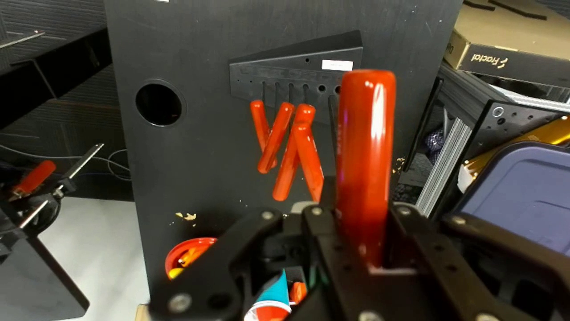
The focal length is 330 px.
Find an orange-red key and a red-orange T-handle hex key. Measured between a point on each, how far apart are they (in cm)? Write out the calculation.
Orange-red key: at (287, 108), depth: about 30.3 cm
Red-orange T-handle hex key: at (365, 133), depth: about 12.3 cm
Offset in the image plane: about 4.8 cm
Depth offset = 30.3 - 12.3 = 18.0 cm
Total distance = sqrt(offset in the image plane^2 + depth offset^2) = sqrt(4.8^2 + 18.0^2) = 18.6 cm
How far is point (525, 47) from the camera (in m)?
0.598
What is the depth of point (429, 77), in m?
0.515
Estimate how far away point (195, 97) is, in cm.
52.2
